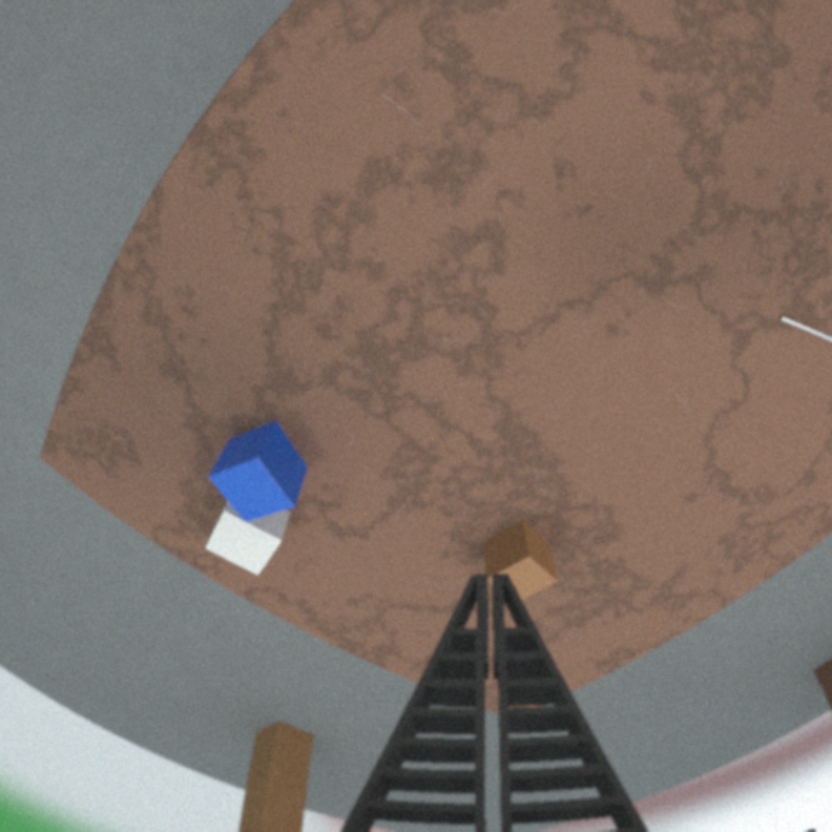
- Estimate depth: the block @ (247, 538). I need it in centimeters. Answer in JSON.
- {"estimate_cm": 29.1}
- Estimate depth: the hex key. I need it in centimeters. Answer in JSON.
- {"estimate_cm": 25.8}
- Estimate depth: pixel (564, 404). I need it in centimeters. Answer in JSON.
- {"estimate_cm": 28.1}
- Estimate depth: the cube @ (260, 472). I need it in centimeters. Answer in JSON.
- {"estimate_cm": 25.0}
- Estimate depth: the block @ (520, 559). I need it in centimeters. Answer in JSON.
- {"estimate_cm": 30.2}
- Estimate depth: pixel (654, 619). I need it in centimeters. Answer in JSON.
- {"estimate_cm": 40.2}
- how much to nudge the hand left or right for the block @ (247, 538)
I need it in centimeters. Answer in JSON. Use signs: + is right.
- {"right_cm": -14.8}
